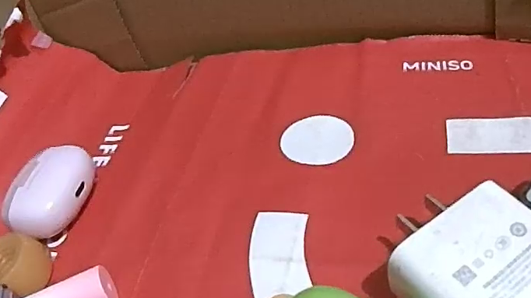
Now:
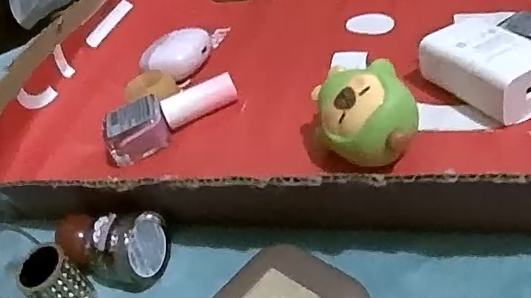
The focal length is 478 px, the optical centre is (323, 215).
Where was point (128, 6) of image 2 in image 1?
[1, 99]
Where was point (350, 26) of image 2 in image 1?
[288, 143]
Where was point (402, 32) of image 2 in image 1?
[364, 158]
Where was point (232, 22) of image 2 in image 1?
[131, 115]
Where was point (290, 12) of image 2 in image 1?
[206, 104]
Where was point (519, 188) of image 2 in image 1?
out of view
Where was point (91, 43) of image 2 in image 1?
out of view
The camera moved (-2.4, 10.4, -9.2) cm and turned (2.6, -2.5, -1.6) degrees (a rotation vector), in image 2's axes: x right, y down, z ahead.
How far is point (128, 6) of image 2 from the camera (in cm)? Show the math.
Match in image 1: (1, 99)
Lens distortion: too large to triangulate
Depth: about 34.0 cm
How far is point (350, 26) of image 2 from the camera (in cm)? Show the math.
Match in image 1: (288, 143)
Lens distortion: too large to triangulate
Depth: about 30.0 cm
